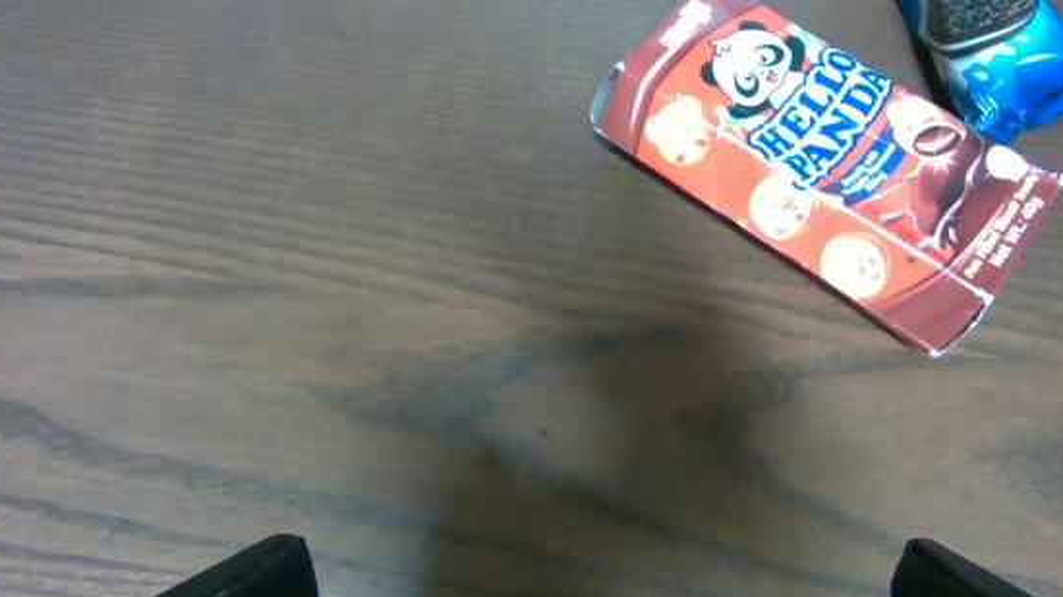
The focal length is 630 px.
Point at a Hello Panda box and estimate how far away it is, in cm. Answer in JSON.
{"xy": [853, 174], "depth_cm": 19.8}
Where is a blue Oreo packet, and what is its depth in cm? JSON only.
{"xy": [1021, 68], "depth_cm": 22.3}
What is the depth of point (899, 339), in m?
0.220
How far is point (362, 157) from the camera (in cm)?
23.8
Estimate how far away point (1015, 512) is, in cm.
20.0
